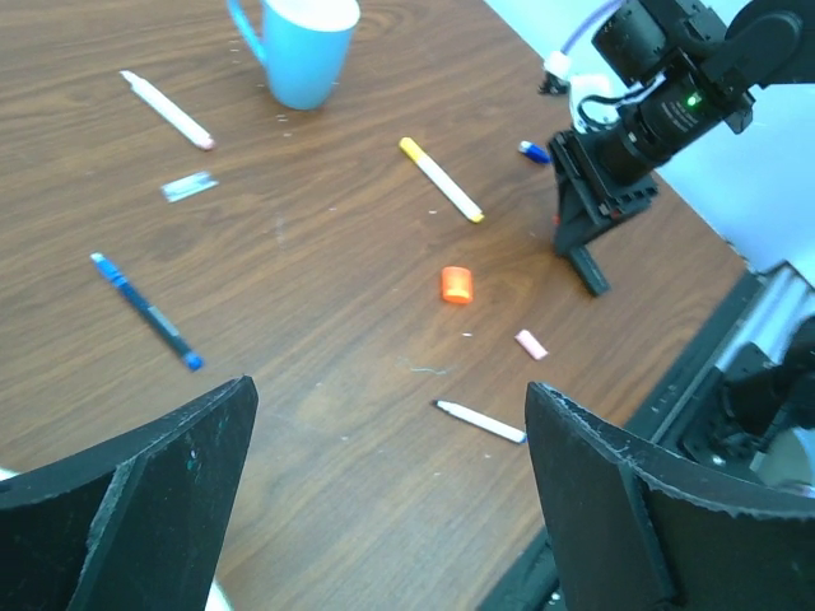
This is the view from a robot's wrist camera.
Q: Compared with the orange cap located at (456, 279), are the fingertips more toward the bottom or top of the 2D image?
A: Bottom
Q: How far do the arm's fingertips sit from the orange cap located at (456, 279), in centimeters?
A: About 32.9 centimeters
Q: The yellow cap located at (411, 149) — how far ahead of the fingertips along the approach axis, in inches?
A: About 16.1 inches
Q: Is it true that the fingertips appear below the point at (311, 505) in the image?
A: No
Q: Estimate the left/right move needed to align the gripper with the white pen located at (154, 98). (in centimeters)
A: 23.3 centimeters left
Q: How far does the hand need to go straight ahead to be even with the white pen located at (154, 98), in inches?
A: About 14.7 inches
